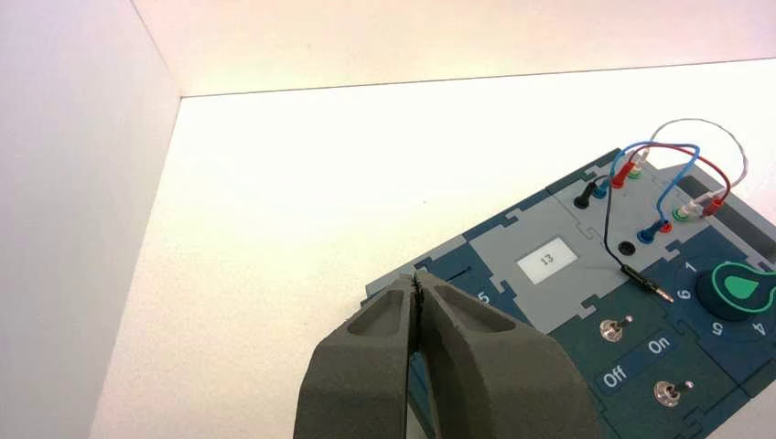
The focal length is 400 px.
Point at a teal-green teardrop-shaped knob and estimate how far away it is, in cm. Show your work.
Pixel: (734, 288)
Endpoints: (736, 262), (736, 320)
Apparent size = 320 - 262 = 58 px
Real size ~ 4.6 cm
Distance = focal length * real size / apparent size = 400 * 4.6 / 58 = 31.7 cm
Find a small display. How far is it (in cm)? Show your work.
Pixel: (554, 255)
Endpoints: (539, 248), (554, 273)
Apparent size = sqrt((554 - 539)**2 + (273 - 248)**2) = 29 px
Real size ~ 2.5 cm
Distance = focal length * real size / apparent size = 400 * 2.5 / 29 = 34.5 cm
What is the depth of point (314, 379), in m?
0.072
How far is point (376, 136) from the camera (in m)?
0.455
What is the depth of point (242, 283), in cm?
36.7
